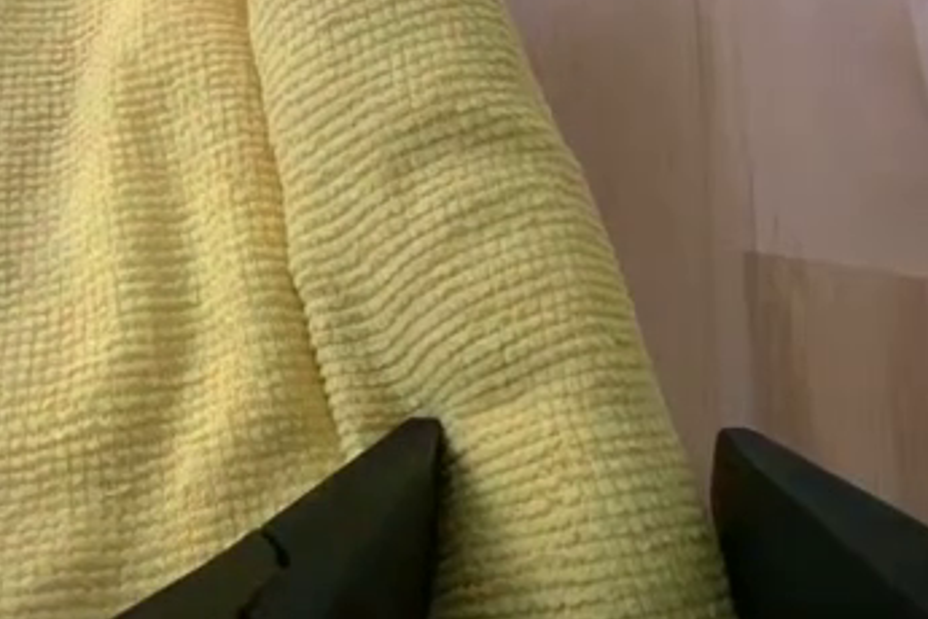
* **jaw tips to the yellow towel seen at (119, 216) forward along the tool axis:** 0.028 m
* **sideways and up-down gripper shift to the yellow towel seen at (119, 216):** Left 0.068 m, then up 0.026 m
